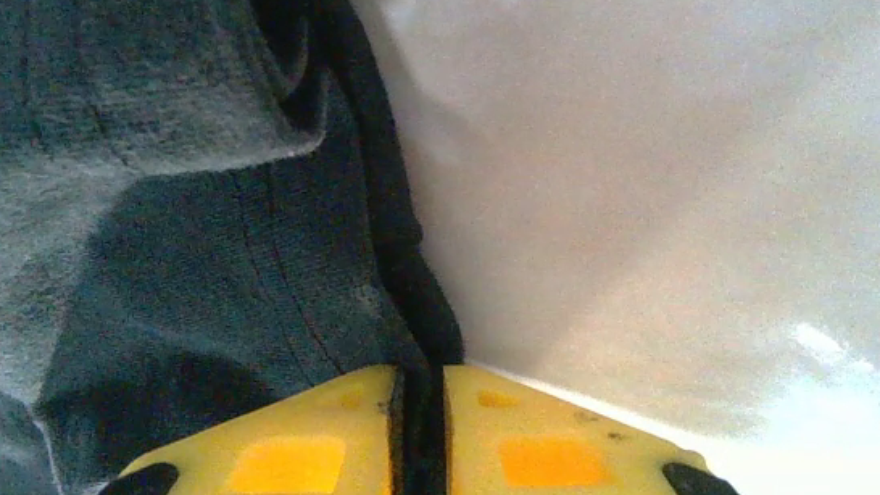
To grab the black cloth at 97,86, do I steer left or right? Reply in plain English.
In this image, the black cloth at 97,86 sits on the gripper's left.
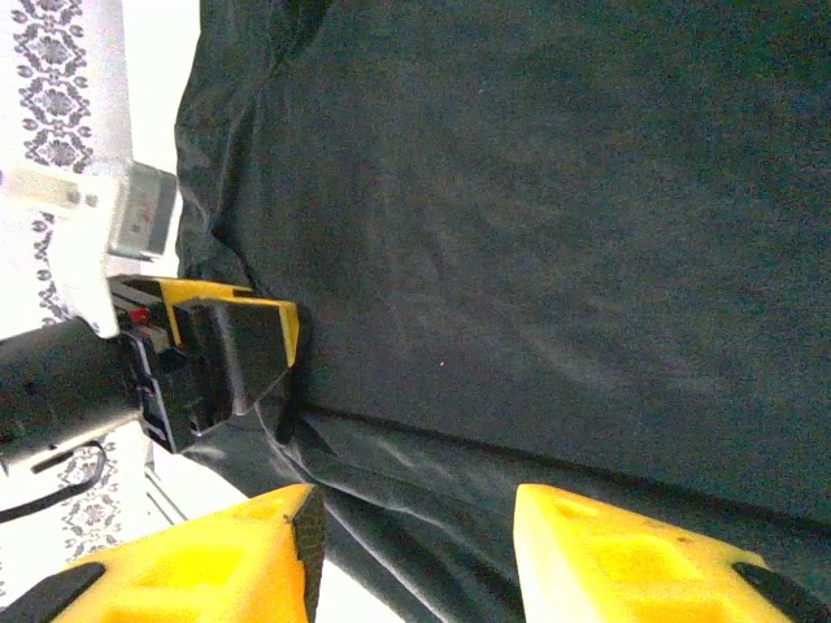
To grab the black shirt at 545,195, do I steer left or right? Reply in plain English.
In this image, the black shirt at 545,195 sits on the gripper's right.
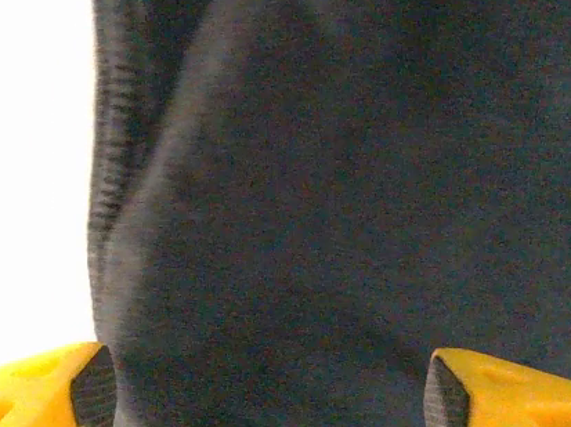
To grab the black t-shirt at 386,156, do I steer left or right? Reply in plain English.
In this image, the black t-shirt at 386,156 sits on the gripper's right.
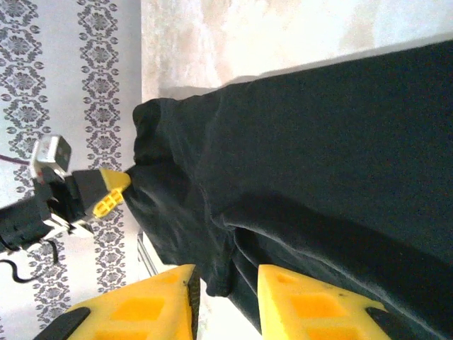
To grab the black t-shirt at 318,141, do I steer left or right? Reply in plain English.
In this image, the black t-shirt at 318,141 sits on the gripper's right.
